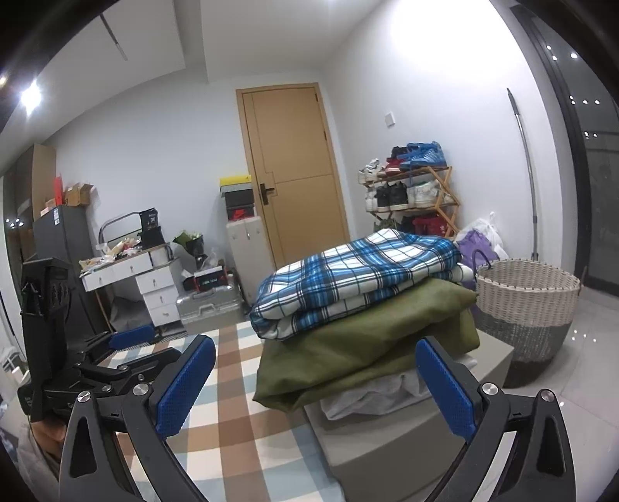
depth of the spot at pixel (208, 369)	9.7 centimeters.
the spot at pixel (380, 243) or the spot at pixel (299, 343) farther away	The spot at pixel (380, 243).
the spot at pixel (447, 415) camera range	6.8 centimeters.
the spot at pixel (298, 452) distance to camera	23.7 centimeters.
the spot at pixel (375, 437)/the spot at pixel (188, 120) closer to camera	The spot at pixel (375, 437).
